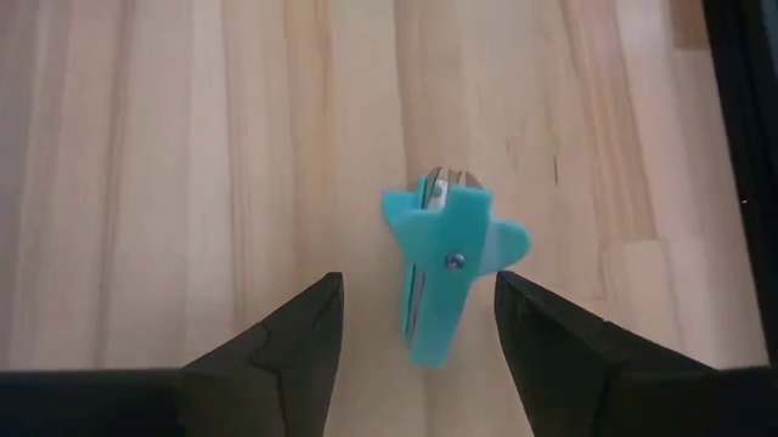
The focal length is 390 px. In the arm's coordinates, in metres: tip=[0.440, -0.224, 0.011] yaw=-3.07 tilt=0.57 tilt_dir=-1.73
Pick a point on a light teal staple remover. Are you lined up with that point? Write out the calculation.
Light teal staple remover: at (460, 244)
Going straight down, the gripper lands at: (423, 287)
Offset right in the picture ≈ 0.004 m
Offset up in the picture ≈ 0.009 m
Picture right, in the arm's axes = (cos(yaw), sin(yaw)) = (cos(-3.07), sin(-3.07)) = (-0.997, -0.072)
Picture up, in the arm's axes = (-sin(yaw), cos(yaw)) = (0.072, -0.997)
Move = offset right * picture right + offset up * picture up = 0.004 * (-0.997, -0.072) + 0.009 * (0.072, -0.997) = (-0.003, -0.009) m
Target = tip + move = (0.440, -0.224) + (-0.003, -0.009) = (0.437, -0.233) m
Length of the move = sqrt((-0.003)^2 + (-0.009)^2) = 0.009 m
Lined up (within 0.02 m)? 0.009 < 0.02, so yes
